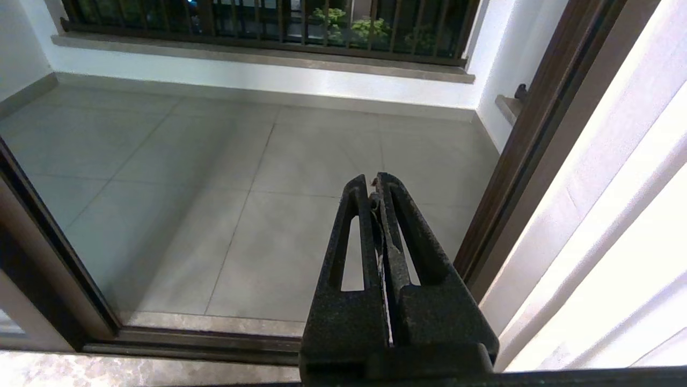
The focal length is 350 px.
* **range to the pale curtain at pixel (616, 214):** 45.2 centimetres
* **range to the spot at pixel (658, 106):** 38.0 centimetres
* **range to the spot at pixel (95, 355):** 99.3 centimetres
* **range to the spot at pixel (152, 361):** 98.9 centimetres
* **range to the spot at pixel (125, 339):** 101.3 centimetres
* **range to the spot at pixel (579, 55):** 45.5 centimetres
